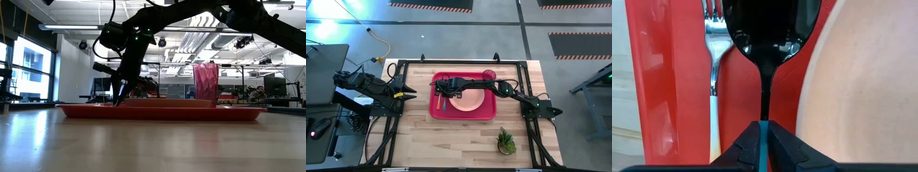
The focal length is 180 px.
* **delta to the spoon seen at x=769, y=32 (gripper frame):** Right 0.0cm, up 5.5cm, back 0.2cm.
